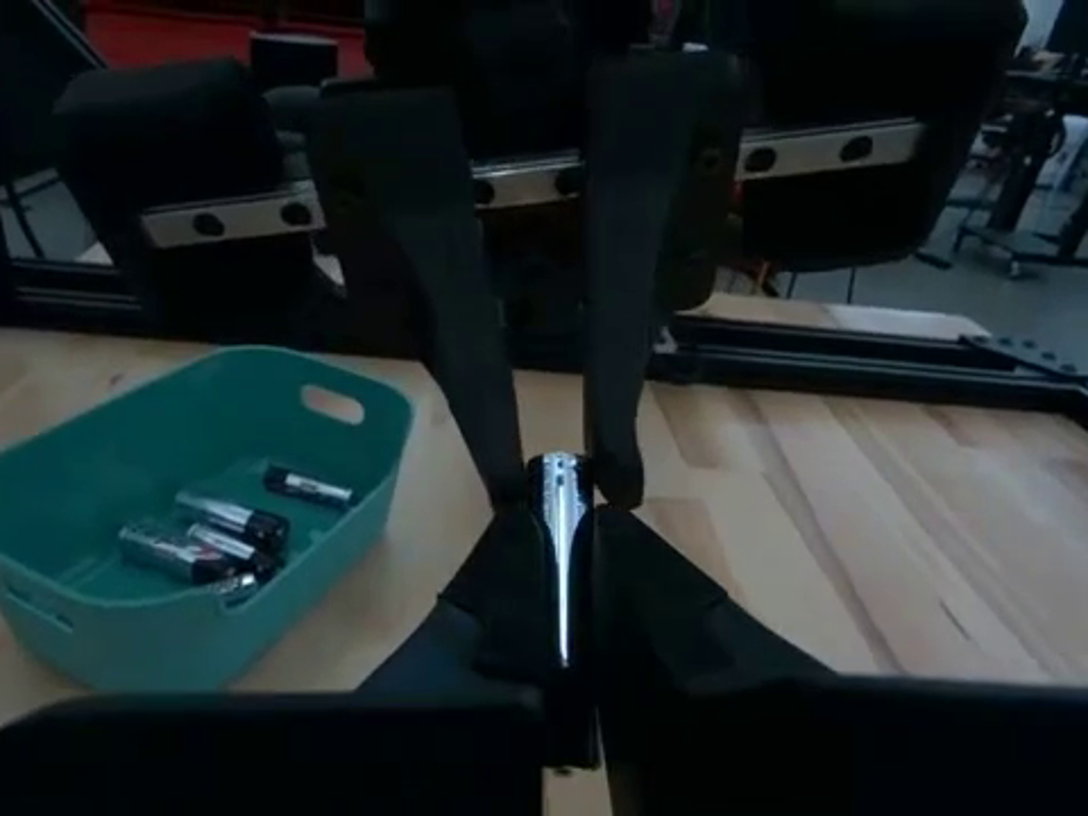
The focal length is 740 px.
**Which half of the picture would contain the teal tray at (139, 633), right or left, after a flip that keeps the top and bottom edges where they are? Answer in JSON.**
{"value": "right"}

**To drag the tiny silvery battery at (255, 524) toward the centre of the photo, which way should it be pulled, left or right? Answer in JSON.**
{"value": "right"}

